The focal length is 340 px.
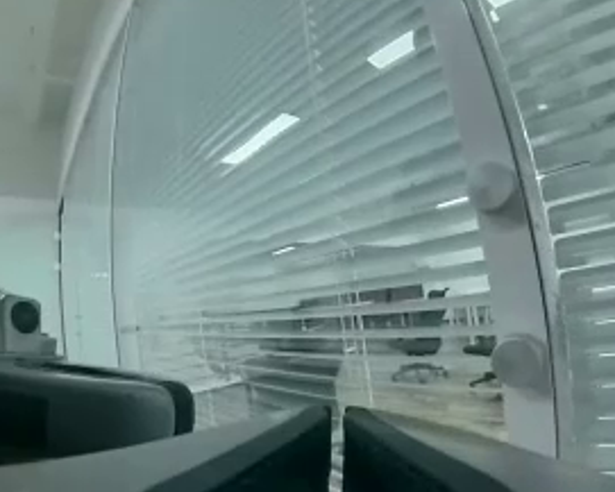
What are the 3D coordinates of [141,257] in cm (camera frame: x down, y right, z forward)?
(2.6, -39.8, 79.1)

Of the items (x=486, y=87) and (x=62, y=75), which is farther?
(x=62, y=75)

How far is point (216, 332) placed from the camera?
1.732 ft

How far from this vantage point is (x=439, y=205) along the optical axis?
0.840 ft

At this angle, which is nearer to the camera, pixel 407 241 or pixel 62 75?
pixel 407 241

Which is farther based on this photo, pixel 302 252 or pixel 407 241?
pixel 302 252

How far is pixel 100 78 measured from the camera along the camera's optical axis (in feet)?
4.469

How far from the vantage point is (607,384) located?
6.18 inches

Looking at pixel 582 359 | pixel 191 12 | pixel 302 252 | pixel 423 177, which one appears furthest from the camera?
pixel 191 12

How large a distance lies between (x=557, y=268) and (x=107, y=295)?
3.806 ft

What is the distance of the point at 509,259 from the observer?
195 millimetres

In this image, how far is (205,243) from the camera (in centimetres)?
54.5

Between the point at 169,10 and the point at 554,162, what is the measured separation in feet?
2.990

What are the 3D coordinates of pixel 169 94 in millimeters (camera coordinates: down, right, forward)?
(-321, -298, 680)

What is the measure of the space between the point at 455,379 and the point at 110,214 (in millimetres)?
1073

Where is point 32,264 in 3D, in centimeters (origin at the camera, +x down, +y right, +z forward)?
(15.5, -252.7, 274.9)

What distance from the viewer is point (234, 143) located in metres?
0.482

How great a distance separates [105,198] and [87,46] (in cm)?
181.2

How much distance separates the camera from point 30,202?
2781 millimetres

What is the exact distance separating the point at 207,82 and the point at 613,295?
614 millimetres

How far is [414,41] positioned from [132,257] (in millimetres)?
821

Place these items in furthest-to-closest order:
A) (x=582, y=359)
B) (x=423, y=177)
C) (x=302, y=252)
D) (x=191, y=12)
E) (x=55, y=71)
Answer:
(x=55, y=71) → (x=191, y=12) → (x=302, y=252) → (x=423, y=177) → (x=582, y=359)

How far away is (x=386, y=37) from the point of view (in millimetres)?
288
